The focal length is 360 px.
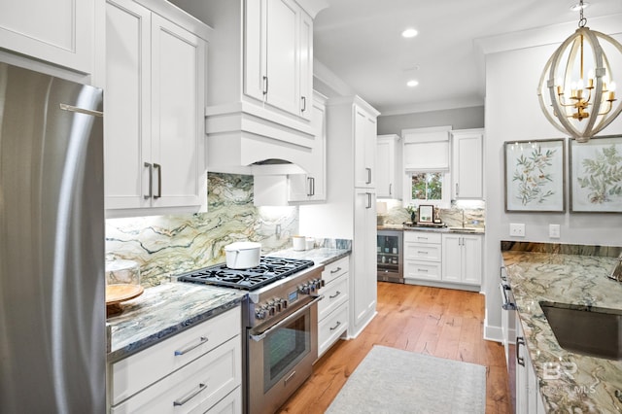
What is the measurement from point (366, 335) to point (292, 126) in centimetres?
233

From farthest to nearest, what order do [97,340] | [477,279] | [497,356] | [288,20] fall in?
[477,279]
[497,356]
[288,20]
[97,340]

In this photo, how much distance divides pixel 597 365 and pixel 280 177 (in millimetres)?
2299

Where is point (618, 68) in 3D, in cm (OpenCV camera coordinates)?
(244, -110, 287)

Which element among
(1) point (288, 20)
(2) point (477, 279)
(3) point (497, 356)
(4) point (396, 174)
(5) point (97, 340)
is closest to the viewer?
(5) point (97, 340)

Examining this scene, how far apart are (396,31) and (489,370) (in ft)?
9.75

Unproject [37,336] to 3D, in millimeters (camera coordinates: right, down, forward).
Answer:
(-698, 331, 923)

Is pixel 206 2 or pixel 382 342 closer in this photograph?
pixel 206 2

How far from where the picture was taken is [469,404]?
2469 millimetres

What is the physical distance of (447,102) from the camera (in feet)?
18.7

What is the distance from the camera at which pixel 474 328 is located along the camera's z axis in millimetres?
3832

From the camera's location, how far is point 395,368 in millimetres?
2961

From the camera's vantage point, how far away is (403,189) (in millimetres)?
6074

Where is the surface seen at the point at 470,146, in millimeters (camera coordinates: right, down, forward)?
(2374, -902, 5375)

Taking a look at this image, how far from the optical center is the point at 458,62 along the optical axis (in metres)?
3.99

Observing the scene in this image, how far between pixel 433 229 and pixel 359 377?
309 centimetres

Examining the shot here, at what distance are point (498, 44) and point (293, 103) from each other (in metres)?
2.08

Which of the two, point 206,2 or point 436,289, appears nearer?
point 206,2

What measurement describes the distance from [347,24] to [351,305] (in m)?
2.58

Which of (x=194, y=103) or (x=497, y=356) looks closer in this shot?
(x=194, y=103)

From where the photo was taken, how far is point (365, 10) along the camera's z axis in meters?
2.84

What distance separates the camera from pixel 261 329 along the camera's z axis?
2.09m

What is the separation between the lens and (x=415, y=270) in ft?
18.2
